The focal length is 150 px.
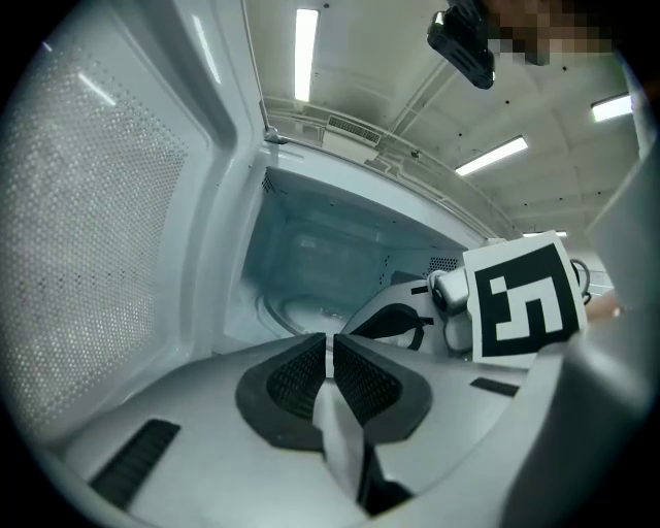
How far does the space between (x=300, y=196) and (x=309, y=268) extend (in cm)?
23.3

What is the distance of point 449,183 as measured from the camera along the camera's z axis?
271.1cm

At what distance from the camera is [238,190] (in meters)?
0.11

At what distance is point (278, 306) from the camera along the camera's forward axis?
26.0 centimetres

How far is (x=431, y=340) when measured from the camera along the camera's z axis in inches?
4.10

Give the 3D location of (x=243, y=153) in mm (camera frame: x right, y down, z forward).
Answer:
(-63, -81, 94)

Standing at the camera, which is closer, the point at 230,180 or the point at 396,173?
the point at 230,180

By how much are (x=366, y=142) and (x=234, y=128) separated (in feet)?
9.35

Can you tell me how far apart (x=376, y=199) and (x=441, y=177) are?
3.89m

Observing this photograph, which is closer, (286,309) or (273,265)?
(286,309)

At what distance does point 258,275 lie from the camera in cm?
30.8

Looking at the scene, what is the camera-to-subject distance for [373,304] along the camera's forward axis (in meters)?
0.16

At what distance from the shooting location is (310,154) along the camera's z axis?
13.6 centimetres

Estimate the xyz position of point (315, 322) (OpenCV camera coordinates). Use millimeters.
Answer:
(-23, 102, 253)

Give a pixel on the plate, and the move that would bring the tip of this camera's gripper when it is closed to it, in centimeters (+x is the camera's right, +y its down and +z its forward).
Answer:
(300, 310), offset (-5.8, 3.4, 15.9)

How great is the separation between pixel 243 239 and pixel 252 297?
5.36 inches

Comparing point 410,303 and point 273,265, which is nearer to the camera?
point 410,303

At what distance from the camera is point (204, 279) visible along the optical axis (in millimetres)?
98
